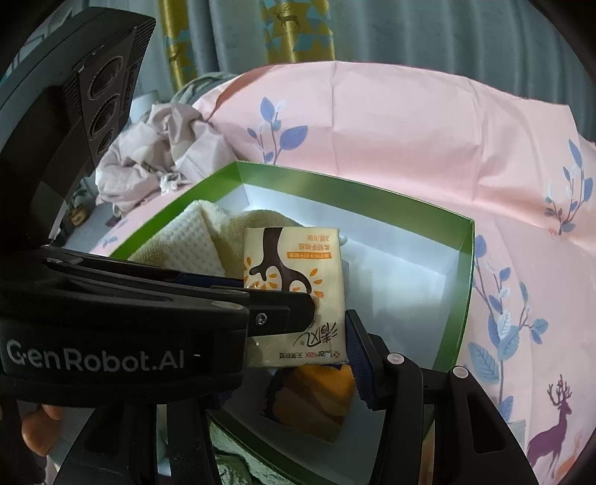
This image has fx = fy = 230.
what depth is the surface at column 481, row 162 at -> 252 mm.
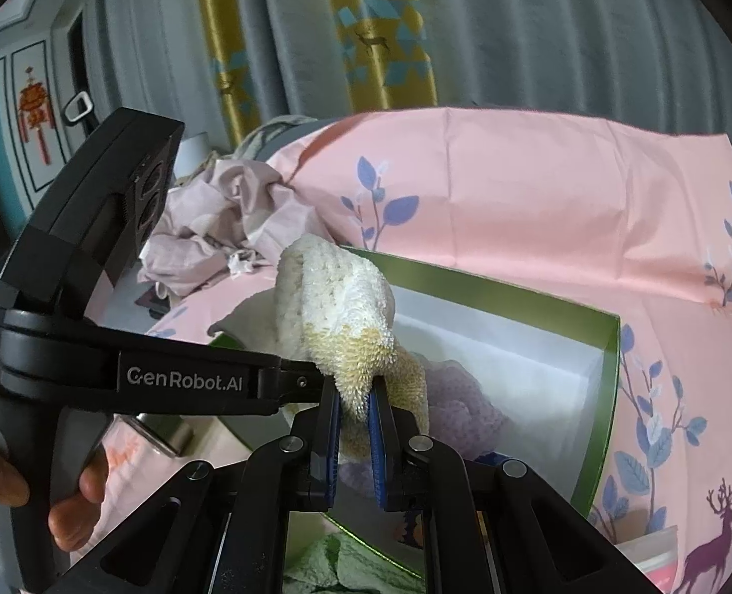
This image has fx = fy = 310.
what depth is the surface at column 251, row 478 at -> 59 mm.
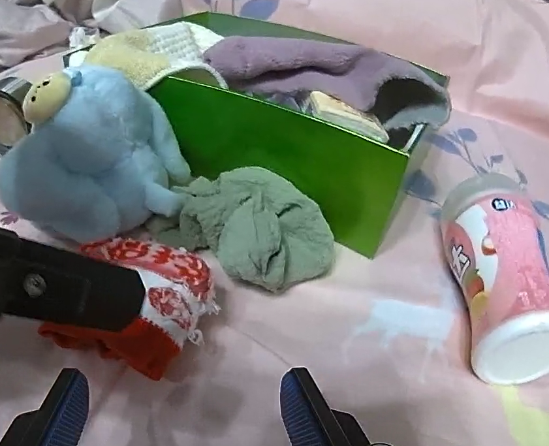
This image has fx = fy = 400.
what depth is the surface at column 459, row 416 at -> 159 mm.
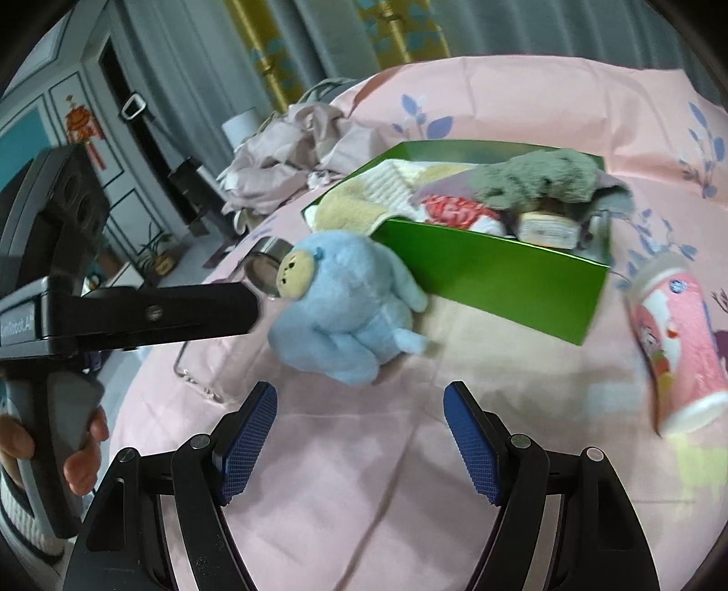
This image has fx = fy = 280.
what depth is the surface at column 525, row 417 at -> 134 mm.
